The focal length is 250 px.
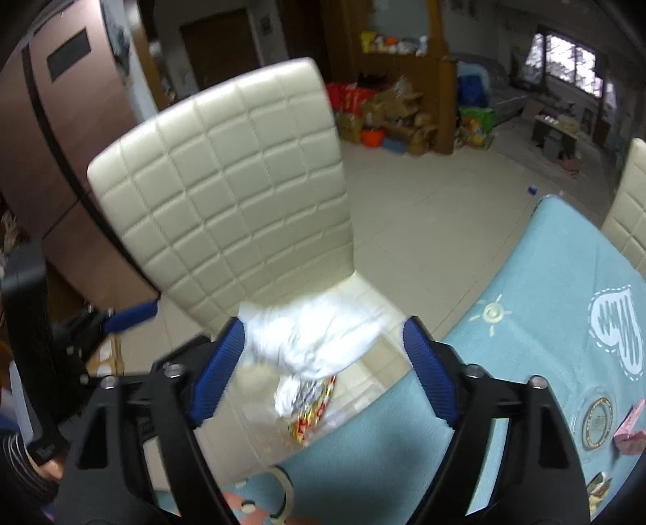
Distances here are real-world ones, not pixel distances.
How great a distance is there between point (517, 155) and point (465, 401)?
277.7cm

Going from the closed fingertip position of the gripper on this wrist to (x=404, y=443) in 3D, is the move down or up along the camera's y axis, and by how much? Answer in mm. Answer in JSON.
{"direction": "down", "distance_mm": 109}

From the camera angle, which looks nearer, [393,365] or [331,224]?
[393,365]

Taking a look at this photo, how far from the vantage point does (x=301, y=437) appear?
37.6cm

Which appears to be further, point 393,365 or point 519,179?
point 519,179

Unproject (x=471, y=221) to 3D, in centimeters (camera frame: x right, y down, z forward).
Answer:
(90.6, -23.1, 130.4)

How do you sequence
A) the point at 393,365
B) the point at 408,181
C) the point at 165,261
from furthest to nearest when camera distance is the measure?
the point at 408,181 → the point at 393,365 → the point at 165,261

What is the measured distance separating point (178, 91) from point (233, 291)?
3.651m

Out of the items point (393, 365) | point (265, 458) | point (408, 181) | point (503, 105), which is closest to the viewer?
point (265, 458)

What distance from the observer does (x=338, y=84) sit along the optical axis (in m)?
1.990

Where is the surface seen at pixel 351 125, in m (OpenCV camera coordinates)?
(0.262, -1.210, 2.025)

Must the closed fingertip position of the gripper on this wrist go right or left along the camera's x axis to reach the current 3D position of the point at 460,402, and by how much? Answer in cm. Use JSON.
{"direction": "right", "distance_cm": 4.3}

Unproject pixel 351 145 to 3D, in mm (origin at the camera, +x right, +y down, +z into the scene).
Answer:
(272, -1051, 2140)

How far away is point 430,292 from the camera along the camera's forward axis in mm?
1073

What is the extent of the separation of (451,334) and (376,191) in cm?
152.3

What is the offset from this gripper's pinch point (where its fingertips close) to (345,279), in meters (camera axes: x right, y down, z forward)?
(0.057, 0.014, 0.505)

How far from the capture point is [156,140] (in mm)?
260

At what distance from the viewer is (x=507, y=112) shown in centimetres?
219.9

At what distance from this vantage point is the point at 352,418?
0.182 m

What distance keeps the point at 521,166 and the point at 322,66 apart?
2.658 metres

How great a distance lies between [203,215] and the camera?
1.151 feet

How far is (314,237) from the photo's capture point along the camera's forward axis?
19.17 inches

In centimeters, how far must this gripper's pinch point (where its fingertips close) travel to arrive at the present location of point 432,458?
14.8

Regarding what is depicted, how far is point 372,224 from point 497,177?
1.200 m

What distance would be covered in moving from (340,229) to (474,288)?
89.2cm

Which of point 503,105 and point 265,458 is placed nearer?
point 265,458

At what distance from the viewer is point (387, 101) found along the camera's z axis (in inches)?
65.41
